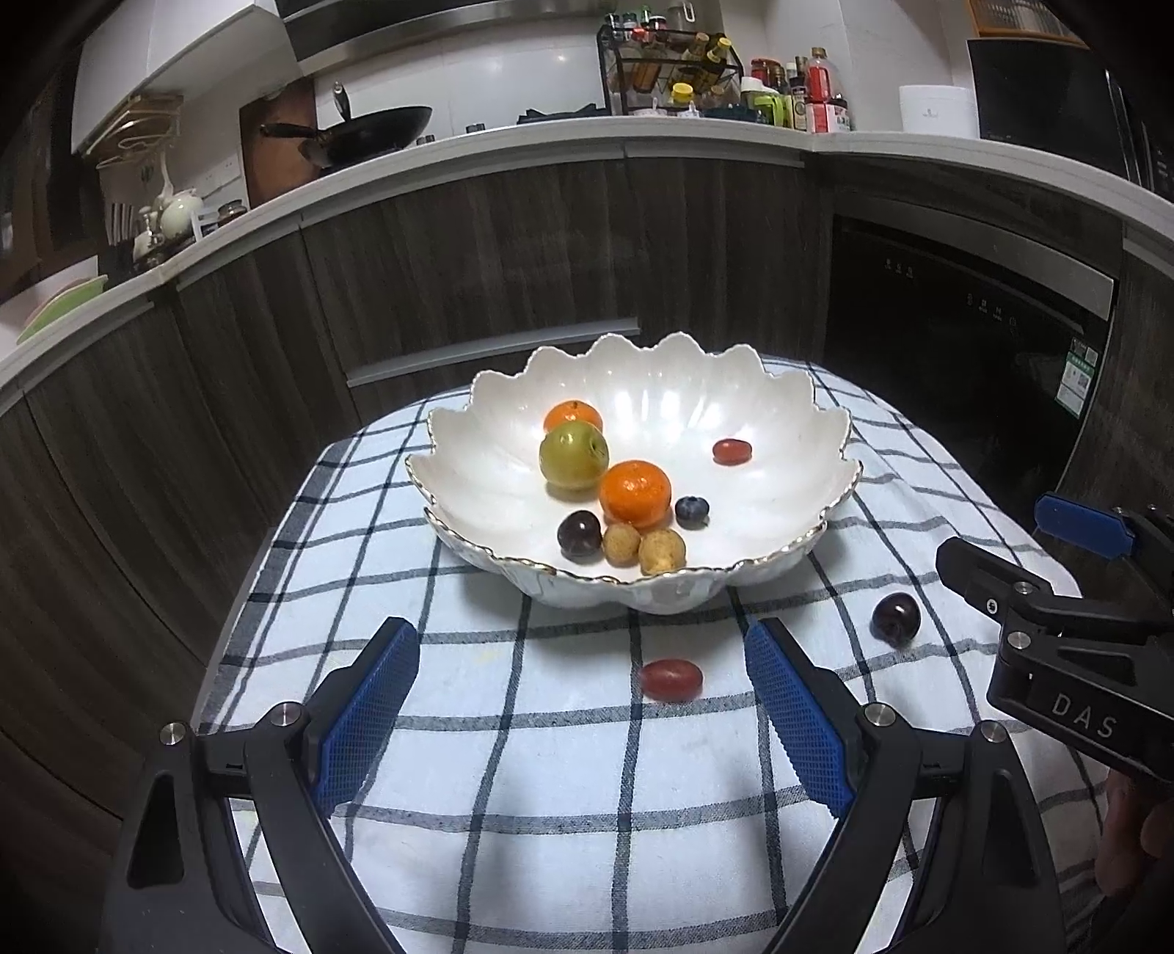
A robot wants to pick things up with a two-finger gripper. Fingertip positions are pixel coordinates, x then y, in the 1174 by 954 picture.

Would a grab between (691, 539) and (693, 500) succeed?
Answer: Yes

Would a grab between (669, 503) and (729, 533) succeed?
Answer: No

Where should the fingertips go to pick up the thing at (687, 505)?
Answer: [[693, 495], [704, 544]]

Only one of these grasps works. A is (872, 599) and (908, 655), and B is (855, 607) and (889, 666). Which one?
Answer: A

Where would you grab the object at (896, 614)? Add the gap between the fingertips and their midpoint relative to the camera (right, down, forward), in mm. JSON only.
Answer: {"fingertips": [[859, 600], [927, 649]], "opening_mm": 51, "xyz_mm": [169, 67, 195]}

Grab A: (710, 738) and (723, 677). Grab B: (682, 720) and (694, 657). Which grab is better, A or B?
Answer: B

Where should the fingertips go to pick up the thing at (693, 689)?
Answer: [[661, 721], [678, 651]]

